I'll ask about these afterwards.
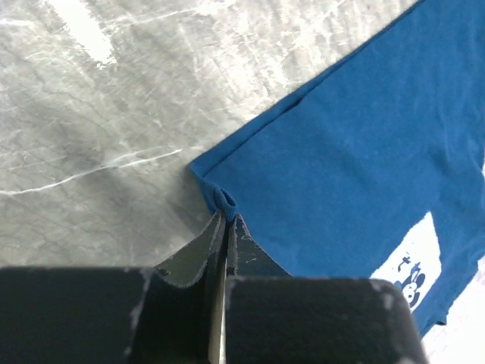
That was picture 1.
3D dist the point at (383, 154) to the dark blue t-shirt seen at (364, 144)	3.6 cm
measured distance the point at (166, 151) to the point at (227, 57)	6.5 cm
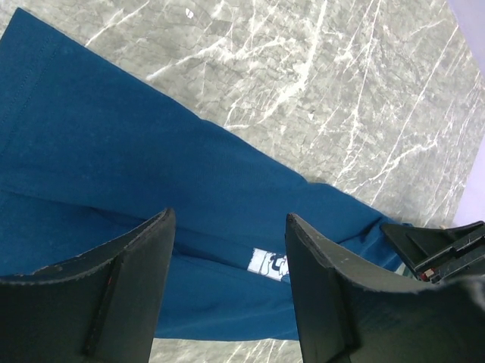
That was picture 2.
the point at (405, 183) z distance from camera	53.2 cm
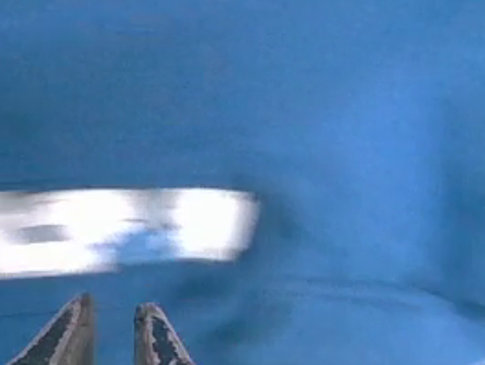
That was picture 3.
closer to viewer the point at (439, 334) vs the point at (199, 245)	the point at (199, 245)
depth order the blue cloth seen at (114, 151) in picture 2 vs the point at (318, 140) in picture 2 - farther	the point at (318, 140) in picture 2
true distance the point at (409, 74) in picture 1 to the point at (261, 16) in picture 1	17.6 cm
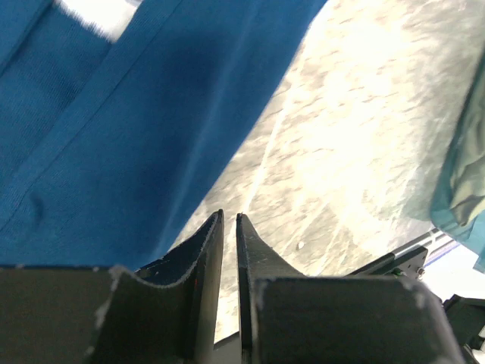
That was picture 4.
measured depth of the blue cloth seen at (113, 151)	14.3 cm
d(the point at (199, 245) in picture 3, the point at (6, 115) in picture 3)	9.1 cm
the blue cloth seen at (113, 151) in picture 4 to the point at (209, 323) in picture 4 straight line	9.0 cm
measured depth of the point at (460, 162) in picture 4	36.9 cm
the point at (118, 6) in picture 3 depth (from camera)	23.7 cm
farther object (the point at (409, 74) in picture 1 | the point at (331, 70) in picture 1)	the point at (409, 74) in picture 1
